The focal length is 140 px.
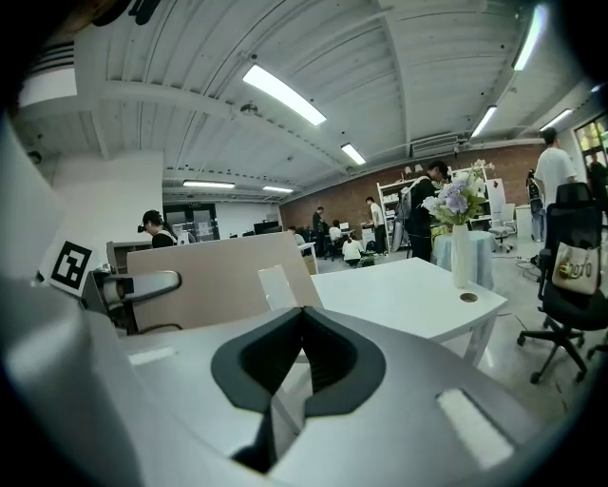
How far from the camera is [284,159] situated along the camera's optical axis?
334.8cm

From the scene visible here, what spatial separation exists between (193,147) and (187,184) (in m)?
0.743

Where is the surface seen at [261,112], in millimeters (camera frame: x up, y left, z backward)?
(1896, 625, -1695)

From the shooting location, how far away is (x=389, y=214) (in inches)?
142.43

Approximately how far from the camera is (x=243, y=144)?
235.9 centimetres

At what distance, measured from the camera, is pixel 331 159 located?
3.594m

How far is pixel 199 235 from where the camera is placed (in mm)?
4280

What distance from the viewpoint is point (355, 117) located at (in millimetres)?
2057

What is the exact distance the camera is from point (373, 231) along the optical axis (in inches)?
155.10

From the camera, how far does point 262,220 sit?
5753 mm

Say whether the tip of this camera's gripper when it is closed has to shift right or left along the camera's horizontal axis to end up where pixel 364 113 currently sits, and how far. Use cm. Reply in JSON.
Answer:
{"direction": "right", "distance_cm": 108.8}

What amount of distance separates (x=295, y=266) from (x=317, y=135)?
3126mm

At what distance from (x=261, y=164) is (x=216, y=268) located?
12.447 ft

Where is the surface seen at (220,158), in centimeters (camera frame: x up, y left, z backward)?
(172.9, 176.5, -258.8)

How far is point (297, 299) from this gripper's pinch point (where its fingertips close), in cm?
20.2

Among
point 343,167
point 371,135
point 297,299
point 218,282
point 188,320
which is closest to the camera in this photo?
point 188,320

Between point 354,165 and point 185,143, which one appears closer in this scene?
point 185,143

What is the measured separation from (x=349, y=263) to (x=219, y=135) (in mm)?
3737

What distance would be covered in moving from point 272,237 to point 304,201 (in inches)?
222.25

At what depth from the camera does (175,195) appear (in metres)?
3.272

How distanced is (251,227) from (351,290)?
5.425 m

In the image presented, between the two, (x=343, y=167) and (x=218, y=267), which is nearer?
(x=218, y=267)

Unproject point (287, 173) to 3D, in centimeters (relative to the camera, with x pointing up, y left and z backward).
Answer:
(206.0, 50.4, -426.0)

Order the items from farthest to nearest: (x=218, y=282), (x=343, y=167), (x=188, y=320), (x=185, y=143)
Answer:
1. (x=343, y=167)
2. (x=185, y=143)
3. (x=218, y=282)
4. (x=188, y=320)

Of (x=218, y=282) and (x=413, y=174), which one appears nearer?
(x=218, y=282)

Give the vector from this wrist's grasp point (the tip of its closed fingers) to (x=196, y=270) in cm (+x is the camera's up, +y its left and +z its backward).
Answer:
(0.6, 15.3, -7.6)

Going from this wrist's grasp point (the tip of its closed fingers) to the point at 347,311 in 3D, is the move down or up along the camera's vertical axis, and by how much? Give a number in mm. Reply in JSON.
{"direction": "down", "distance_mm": 191}
